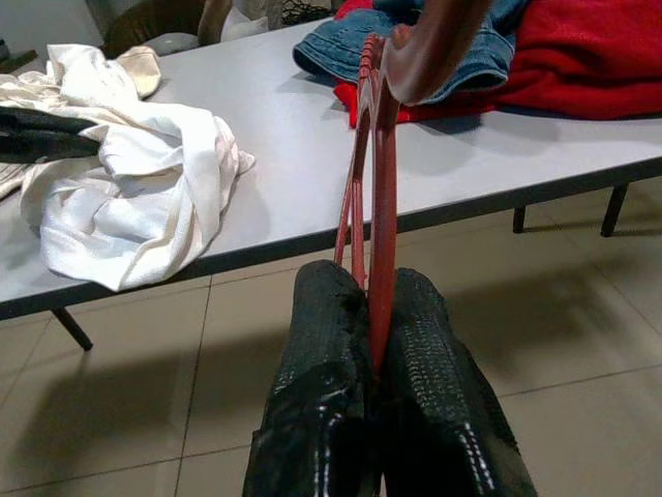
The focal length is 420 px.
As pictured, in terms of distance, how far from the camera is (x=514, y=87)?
33.1cm

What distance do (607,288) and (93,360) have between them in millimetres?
1373

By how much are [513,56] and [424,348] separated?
0.328 m

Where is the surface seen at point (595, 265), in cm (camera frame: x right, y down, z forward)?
(71.0, 5.0, 109.1)

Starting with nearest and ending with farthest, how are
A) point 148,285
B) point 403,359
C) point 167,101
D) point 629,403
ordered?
point 403,359 < point 148,285 < point 167,101 < point 629,403

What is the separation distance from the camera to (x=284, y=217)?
278 mm

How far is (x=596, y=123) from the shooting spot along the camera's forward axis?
31.0cm

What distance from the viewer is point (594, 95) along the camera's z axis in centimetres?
30.7

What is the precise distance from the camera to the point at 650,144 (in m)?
0.275

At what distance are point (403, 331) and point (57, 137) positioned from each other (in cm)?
31.4

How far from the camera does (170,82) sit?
600 millimetres

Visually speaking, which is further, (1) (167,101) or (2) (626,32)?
(1) (167,101)

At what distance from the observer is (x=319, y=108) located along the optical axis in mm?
413

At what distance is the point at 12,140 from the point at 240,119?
19.8 cm

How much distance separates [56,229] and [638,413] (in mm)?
1008

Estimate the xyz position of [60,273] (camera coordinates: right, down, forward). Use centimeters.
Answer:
(-16.8, 1.7, 25.7)

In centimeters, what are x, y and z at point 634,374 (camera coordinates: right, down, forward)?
(63.9, 26.6, 85.7)

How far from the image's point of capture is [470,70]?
0.296m

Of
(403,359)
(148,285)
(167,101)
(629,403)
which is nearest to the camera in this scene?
(403,359)

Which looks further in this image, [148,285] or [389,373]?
[148,285]

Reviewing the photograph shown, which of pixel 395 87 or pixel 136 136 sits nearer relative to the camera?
pixel 395 87

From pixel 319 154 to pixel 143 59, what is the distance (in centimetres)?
42.8

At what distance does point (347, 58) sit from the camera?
42.8 centimetres
